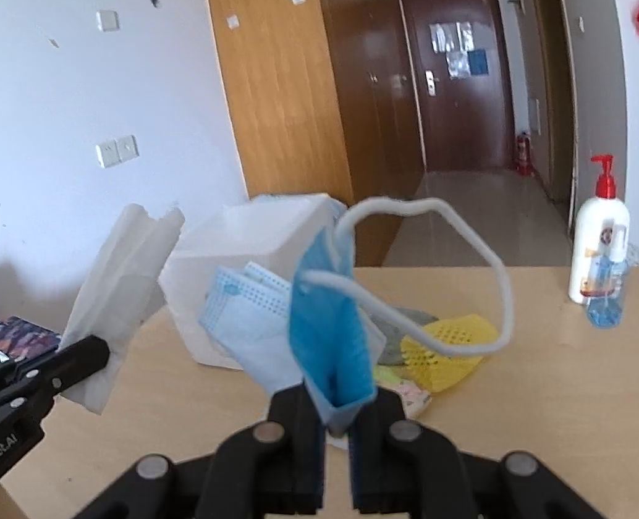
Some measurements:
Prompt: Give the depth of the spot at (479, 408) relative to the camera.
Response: It's roughly 12.6 inches from the lens.

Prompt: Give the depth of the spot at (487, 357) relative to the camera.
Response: It's roughly 15.0 inches from the lens.

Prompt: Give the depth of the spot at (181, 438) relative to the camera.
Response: It's roughly 14.0 inches from the lens.

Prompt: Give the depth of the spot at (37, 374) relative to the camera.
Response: It's roughly 5.2 inches from the lens.

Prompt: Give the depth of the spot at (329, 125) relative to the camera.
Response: It's roughly 65.4 inches from the lens.

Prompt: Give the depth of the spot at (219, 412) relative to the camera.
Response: It's roughly 15.2 inches from the lens.

